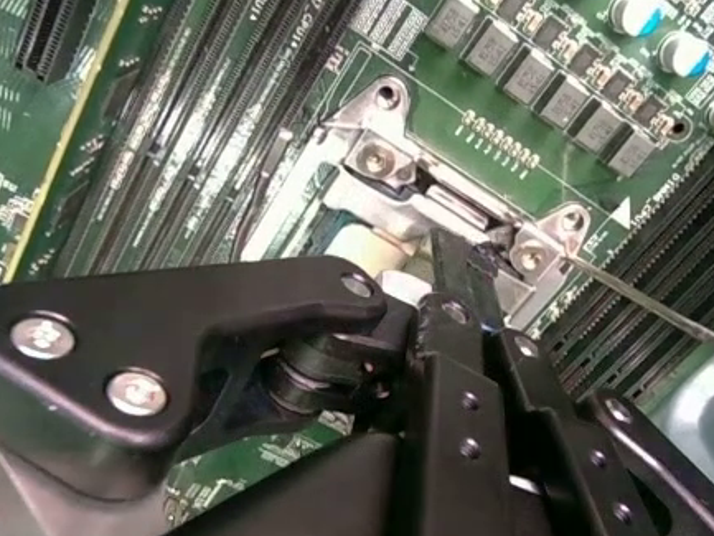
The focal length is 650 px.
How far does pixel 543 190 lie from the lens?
161mm

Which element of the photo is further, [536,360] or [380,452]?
[536,360]

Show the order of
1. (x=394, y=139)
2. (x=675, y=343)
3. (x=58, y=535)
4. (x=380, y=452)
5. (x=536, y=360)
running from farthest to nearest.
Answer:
(x=675, y=343), (x=394, y=139), (x=536, y=360), (x=380, y=452), (x=58, y=535)

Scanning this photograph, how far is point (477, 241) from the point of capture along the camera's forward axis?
16.1 cm

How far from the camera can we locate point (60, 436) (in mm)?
66

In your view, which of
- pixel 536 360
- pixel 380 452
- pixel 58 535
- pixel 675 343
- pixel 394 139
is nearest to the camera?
pixel 58 535

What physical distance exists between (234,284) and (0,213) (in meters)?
0.104

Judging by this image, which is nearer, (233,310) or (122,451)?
(122,451)

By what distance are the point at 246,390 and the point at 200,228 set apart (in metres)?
0.071

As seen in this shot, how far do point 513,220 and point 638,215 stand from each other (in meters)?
0.034

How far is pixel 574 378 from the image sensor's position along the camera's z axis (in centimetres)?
18.4

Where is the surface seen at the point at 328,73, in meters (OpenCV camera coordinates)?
(-0.006, -0.043, 0.150)

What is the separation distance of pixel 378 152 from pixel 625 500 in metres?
0.096

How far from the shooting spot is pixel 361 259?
16.1cm

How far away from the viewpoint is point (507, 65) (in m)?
0.145

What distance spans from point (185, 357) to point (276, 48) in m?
0.090

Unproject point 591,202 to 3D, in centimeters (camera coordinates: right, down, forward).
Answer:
(5.9, -1.7, 16.1)

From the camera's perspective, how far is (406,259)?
0.163m

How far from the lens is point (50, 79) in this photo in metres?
0.146

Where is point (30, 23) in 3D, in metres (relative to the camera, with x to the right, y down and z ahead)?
(-0.066, -0.049, 0.140)

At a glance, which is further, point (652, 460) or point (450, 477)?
point (652, 460)

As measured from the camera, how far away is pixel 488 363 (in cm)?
12.1
